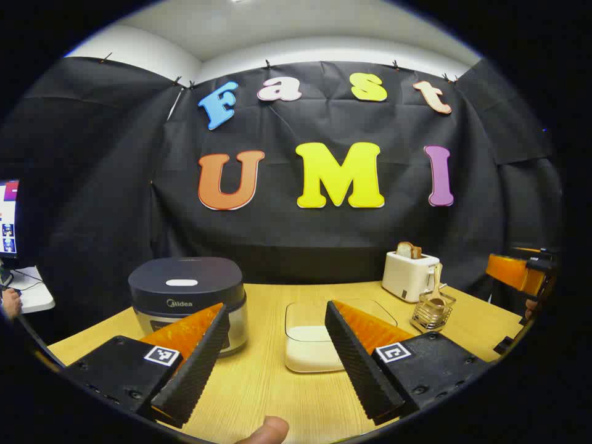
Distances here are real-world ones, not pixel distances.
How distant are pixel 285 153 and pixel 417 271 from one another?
0.672m

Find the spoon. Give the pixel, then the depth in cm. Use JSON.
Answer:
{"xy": [436, 290], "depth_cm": 32.8}

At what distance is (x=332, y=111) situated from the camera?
698 mm

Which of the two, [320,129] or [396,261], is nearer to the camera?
[396,261]

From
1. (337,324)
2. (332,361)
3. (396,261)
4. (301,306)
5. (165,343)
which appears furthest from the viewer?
(396,261)

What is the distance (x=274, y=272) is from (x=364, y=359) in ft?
2.349

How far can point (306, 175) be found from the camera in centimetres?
72.1

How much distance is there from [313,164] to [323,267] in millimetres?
445

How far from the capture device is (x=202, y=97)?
0.806 meters

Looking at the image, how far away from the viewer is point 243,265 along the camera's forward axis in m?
0.757

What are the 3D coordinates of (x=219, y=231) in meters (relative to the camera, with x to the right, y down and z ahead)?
(-0.310, 0.044, 0.749)

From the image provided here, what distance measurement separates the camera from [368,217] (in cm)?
68.6

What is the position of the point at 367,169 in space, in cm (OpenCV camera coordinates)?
(26.7, -21.8, 67.1)

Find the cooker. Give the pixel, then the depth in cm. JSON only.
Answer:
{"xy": [186, 301], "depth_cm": 21.3}

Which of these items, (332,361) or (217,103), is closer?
(332,361)

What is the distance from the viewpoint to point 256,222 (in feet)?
2.448

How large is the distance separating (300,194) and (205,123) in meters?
0.666

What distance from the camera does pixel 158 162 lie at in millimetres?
772

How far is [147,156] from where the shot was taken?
0.728 metres

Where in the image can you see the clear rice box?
(311,345)
